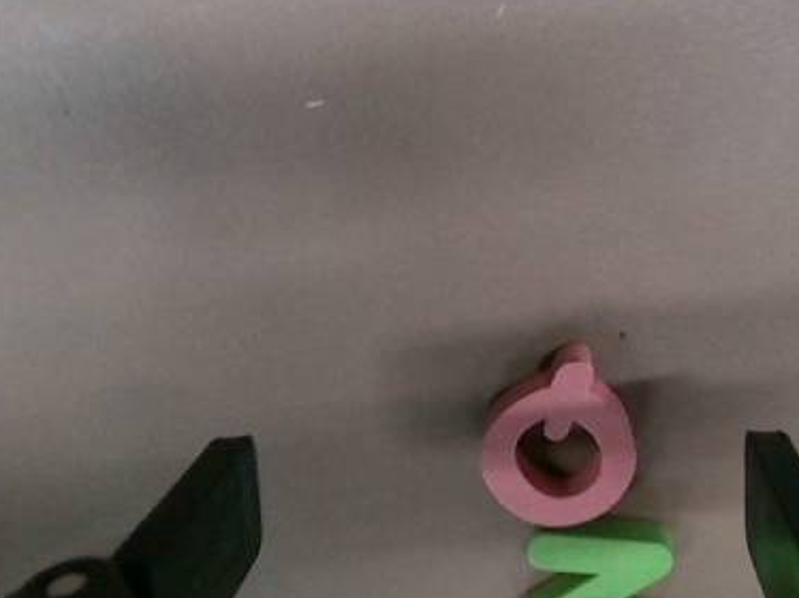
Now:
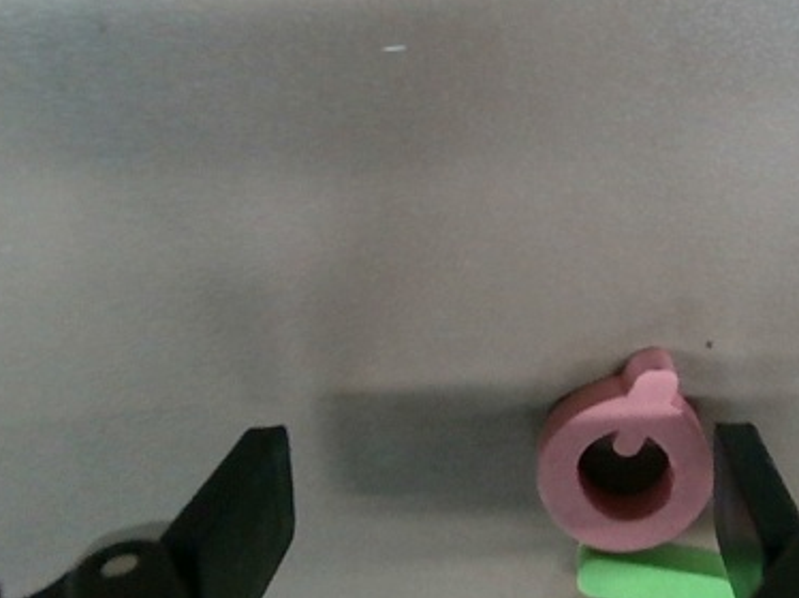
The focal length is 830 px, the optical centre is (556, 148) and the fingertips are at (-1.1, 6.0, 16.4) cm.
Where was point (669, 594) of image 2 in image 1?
[612, 561]
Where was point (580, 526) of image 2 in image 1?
[524, 506]
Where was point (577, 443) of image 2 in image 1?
[513, 432]
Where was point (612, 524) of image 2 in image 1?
[552, 502]
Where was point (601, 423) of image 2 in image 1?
[531, 413]
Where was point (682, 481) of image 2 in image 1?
[609, 459]
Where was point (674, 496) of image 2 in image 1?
[603, 472]
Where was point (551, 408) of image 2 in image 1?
[490, 403]
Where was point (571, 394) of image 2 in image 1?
[506, 389]
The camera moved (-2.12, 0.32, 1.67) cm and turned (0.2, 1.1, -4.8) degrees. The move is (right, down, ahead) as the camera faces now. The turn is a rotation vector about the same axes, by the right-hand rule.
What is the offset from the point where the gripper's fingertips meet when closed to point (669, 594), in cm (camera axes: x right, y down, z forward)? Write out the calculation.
Same point in image 1: (612, 561)
Lens distortion: small
With the camera's turn undone = (612, 561) rotated by (-0.2, -1.1, 4.8) degrees = (561, 567)
Shift in x = 561 - 669 = -108 px
Pixels from centre = 561 - 556 = 5 px
Depth = (focal length * move right - pixels from centre * move ahead) / shift = (830 * (-2.12) - 5 * 1.67) / (-108) = (-1759.6 - 8.35) / (-108) = -1767.95 / (-108) = 16.4 cm
Right of the camera = (x - centre x) * depth / focal length = (669 - 556) * 16.4 / 830 = 2.2 cm
Down from the camera = (y - centre y) * depth / focal length = (594 - 148) * 16.4 / 830 = 8.8 cm
Offset = (right, down, depth) - fingertips = (2.2, 8.8, 16.4) - (-1.1, 6.0, 16.4) = (3.3, 2.8, 0.0) cm
Would the fingertips close on that exact spot? no
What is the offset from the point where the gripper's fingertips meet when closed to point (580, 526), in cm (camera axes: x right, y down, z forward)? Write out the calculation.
Same point in image 1: (524, 506)
Lens distortion: small
With the camera's turn undone = (524, 506) rotated by (-0.2, -1.1, 4.8) degrees = (478, 505)
Shift in x = 478 - 580 = -102 px
Pixels from centre = 478 - 556 = -78 px
Depth = (focal length * move right - pixels from centre * move ahead) / shift = (830 * (-2.12) - (-78) * 1.67) / (-102) = (-1759.6 - (-130.26)) / (-102) = -1629.34 / (-102) = 16.0 cm
Right of the camera = (x - centre x) * depth / focal length = (580 - 556) * 16.0 / 830 = 0.5 cm
Down from the camera = (y - centre y) * depth / focal length = (526 - 148) * 16.0 / 830 = 7.3 cm
Offset = (right, down, depth) - fingertips = (0.5, 7.3, 16.0) - (-1.1, 6.0, 16.4) = (1.6, 1.3, -0.4) cm
Would the fingertips close on that exact spot? maybe
